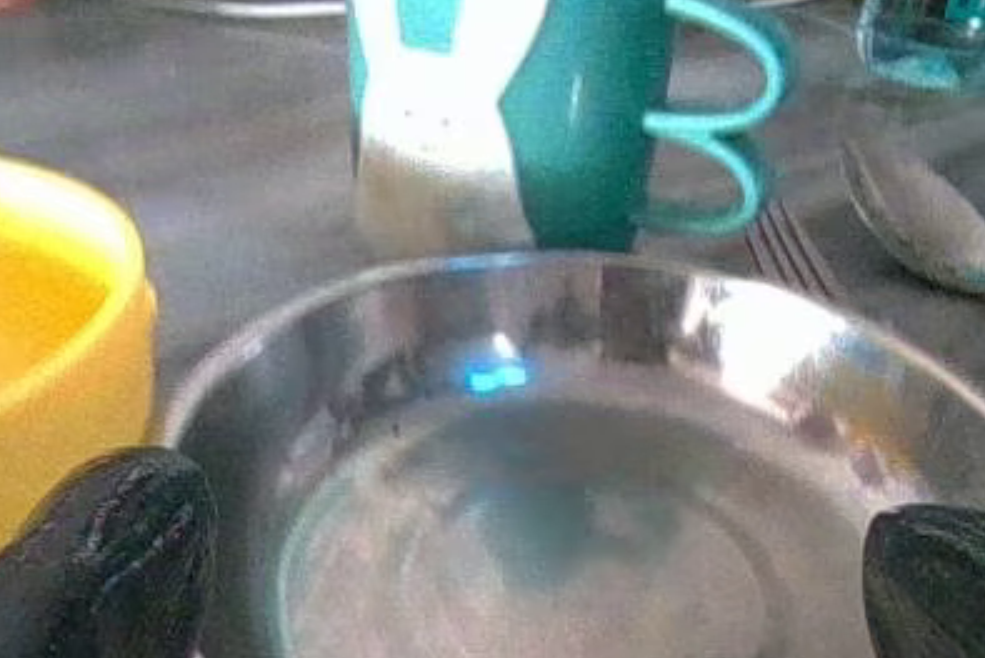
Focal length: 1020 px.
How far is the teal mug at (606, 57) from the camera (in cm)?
22.9
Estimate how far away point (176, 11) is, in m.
0.467
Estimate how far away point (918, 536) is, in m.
0.095
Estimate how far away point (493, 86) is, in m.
0.221
